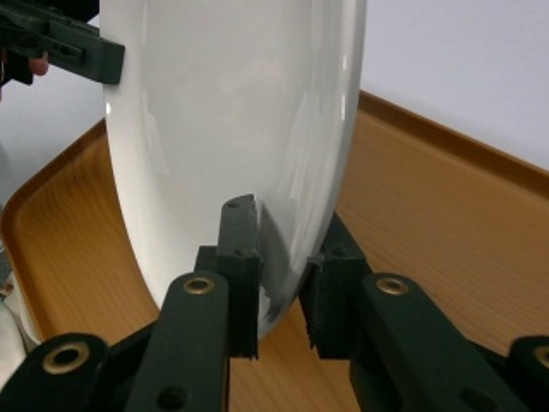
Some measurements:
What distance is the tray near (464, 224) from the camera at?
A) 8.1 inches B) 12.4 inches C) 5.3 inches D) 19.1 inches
A) 8.1 inches
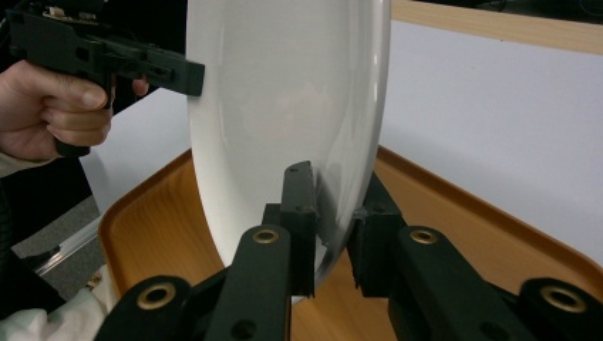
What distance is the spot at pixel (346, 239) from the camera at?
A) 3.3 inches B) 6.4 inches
A) 3.3 inches
